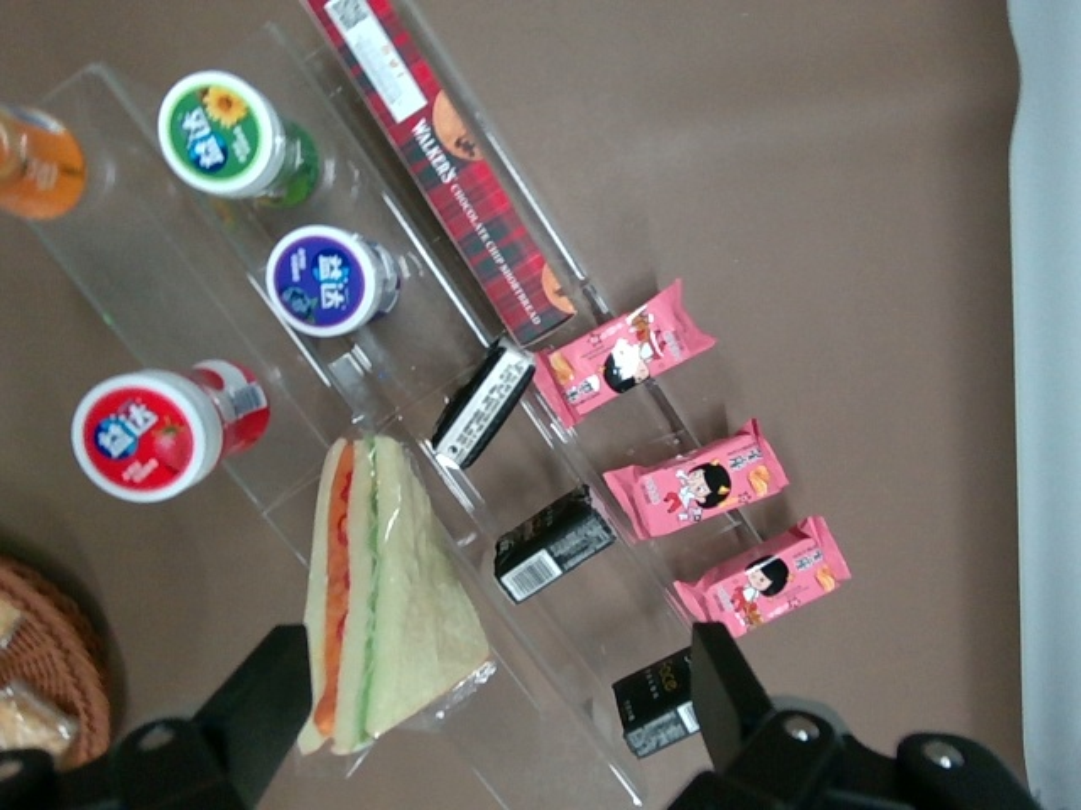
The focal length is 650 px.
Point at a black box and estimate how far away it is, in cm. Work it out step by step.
Location: (654, 704)
Opposite edges: (645, 668), (680, 740)
Apparent span = sqrt((680 - 645)**2 + (740 - 668)**2) = 80 px
True span ~ 4.9 cm
Distance from the camera = focal length * true span / apparent span = 650 * 4.9 / 80 = 39.8 cm
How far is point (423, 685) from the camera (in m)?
0.30
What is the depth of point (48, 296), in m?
0.47
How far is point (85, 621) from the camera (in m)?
0.51
